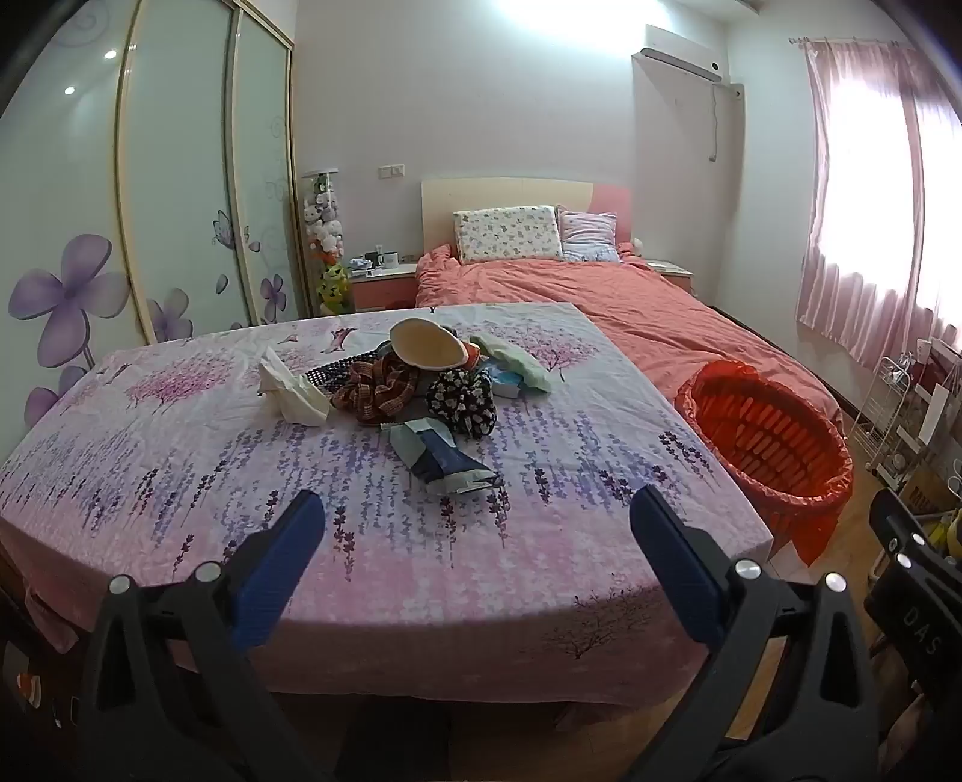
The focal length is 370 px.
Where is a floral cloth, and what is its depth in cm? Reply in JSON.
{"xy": [181, 470], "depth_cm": 29.7}
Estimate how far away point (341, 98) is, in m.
1.771
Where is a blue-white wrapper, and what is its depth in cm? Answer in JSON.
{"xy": [448, 461], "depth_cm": 28.3}
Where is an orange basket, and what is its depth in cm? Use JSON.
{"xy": [767, 431], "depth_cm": 47.1}
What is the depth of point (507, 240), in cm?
217.8
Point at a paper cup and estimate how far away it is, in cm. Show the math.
Pixel: (425, 344)
Edge pixels: (421, 369), (442, 327)
Size in pixels = √((442 - 421)² + (369 - 327)²) = 47 px
Actual size ≈ 4.8 cm
Distance = focal length × actual size / size in pixels = 370 × 4.8 / 47 = 37.8 cm
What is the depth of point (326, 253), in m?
2.150
